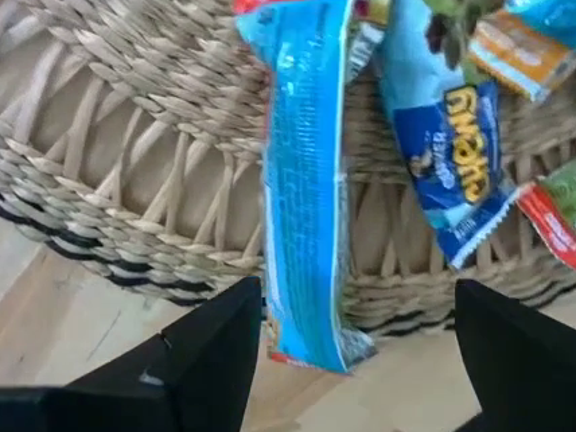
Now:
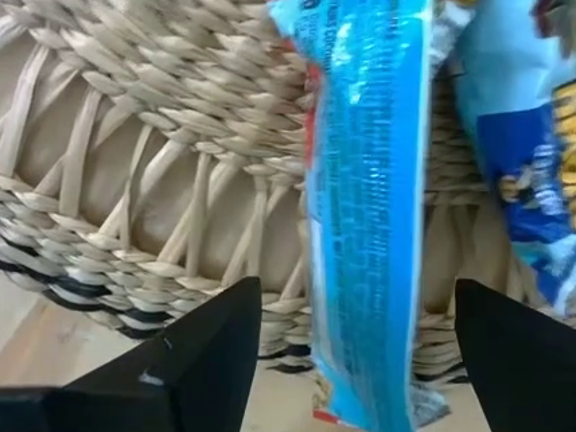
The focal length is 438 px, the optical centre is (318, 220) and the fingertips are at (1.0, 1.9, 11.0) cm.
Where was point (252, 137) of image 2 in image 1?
[222, 121]
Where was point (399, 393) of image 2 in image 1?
[330, 332]
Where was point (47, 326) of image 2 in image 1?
[46, 274]
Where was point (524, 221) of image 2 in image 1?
[428, 192]
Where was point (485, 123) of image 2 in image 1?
[399, 115]
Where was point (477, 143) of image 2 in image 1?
[394, 131]
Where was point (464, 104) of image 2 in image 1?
[386, 101]
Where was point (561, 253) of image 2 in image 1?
[457, 219]
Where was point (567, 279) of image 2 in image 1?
[467, 242]
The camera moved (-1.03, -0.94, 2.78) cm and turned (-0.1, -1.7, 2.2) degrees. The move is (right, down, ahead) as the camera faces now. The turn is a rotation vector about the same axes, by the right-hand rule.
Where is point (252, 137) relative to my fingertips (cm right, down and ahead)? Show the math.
Match in image 1: (222, 121)
Lens distortion: small
Without the rotation = (222, 121) rotated by (0.1, 1.7, -2.2) degrees = (232, 124)
Parallax in x = 232 - 252 = -20 px
Pixels from centre = 232 - 318 = -86 px
Depth = (focal length * move right - pixels from centre * move ahead) / parallax = (438 * (-1.03) - (-86) * 2.78) / (-20) = (-451.14 - (-239.08)) / (-20) = -212.06 / (-20) = 10.6 cm
Right of the camera = (x - centre x) * depth / focal length = (252 - 318) * 10.6 / 438 = -1.6 cm
Down from the camera = (y - centre y) * depth / focal length = (137 - 220) * 10.6 / 438 = -2.0 cm
Offset = (right, down, depth) - fingertips = (-1.6, -2.0, 10.6) - (1.0, 1.9, 11.0) = (-2.6, -3.9, -0.4) cm
Is that point where the fingertips would close? no
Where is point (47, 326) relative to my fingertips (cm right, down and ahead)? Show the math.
Match in image 1: (46, 274)
Lens distortion: small
Without the rotation = (46, 274) rotated by (0.1, 1.7, -2.2) degrees = (66, 282)
Parallax in y = 282 - 326 = -44 px
Pixels from centre = 282 - 220 = 62 px
Depth = (focal length * move down - pixels from centre * move ahead) / parallax = (438 * (-0.94) - 62 * 2.78) / (-44) = (-411.72 - 172.36) / (-44) = -584.08 / (-44) = 13.3 cm
Right of the camera = (x - centre x) * depth / focal length = (47 - 318) * 13.3 / 438 = -8.2 cm
Down from the camera = (y - centre y) * depth / focal length = (326 - 220) * 13.3 / 438 = 3.2 cm
Offset = (right, down, depth) - fingertips = (-8.2, 3.2, 13.3) - (1.0, 1.9, 11.0) = (-9.2, 1.3, 2.3) cm
Is that point where the fingertips would close? no
